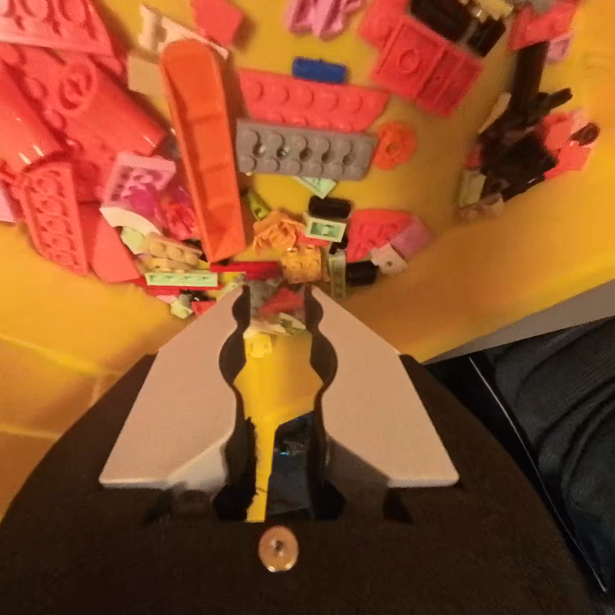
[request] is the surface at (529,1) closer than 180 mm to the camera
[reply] Yes
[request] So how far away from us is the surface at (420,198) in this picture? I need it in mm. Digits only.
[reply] 149
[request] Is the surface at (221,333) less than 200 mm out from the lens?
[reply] Yes
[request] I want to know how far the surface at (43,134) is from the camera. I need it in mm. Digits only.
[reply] 93
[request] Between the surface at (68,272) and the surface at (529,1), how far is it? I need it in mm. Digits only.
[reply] 174
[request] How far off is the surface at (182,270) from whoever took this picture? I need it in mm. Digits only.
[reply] 147
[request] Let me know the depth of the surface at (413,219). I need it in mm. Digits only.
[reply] 154
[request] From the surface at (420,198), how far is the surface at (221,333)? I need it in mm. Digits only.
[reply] 104
